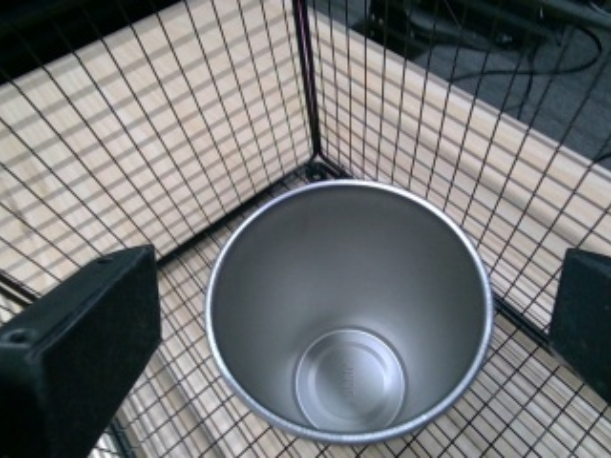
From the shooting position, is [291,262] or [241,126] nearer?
[291,262]

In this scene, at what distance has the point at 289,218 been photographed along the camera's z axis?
0.163 m

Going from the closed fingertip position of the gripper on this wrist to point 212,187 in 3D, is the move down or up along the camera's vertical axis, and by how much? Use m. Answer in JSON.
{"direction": "up", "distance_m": 0.038}

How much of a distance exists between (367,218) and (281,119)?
21.5 centimetres

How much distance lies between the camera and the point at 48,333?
0.058m

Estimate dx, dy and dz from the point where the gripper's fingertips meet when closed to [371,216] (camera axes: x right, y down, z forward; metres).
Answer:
(0.016, -0.011, 0.055)

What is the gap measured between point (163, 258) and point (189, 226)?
1.14 inches

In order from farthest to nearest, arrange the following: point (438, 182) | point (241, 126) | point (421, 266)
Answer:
point (241, 126) > point (438, 182) > point (421, 266)

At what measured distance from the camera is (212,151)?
346mm

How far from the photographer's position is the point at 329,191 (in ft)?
0.523

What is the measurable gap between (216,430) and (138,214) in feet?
0.563

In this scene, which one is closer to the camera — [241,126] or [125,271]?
[125,271]

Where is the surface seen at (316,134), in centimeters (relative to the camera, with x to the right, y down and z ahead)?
(0.8, -6.8, 30.0)

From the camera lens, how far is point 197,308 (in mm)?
265

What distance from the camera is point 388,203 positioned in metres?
0.157

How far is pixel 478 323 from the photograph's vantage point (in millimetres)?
126

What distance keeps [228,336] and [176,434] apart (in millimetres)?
118

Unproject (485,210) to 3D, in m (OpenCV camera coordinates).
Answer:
(0.124, -0.012, 0.281)

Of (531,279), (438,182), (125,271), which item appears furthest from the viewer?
(438,182)

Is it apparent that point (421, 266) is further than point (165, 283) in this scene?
No

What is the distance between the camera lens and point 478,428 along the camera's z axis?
207 mm

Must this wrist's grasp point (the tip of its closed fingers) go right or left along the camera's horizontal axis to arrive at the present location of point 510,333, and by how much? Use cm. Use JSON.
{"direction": "right", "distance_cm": 10.5}

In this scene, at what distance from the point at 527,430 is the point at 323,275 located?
0.424 ft

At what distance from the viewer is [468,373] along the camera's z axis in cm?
11.0

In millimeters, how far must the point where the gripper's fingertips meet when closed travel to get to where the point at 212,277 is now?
48

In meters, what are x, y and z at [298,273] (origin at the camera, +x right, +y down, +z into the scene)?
(-0.003, 0.020, 0.187)

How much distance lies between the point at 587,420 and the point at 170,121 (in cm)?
36.7
